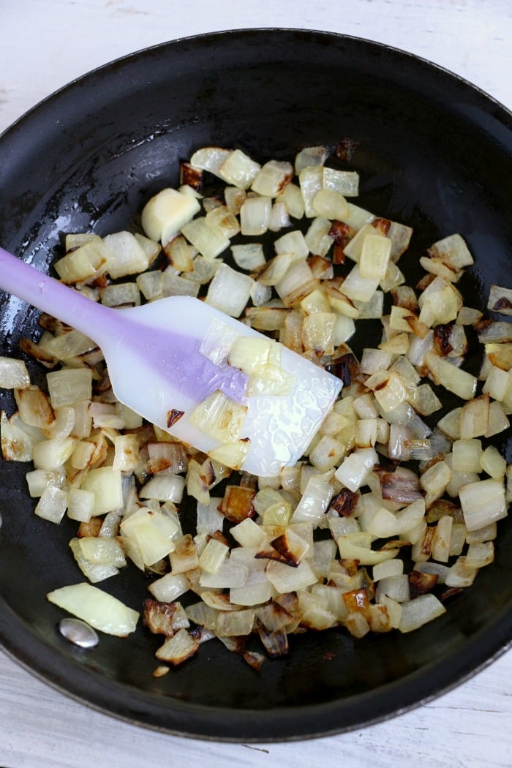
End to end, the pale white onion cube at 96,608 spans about 0.04 m.
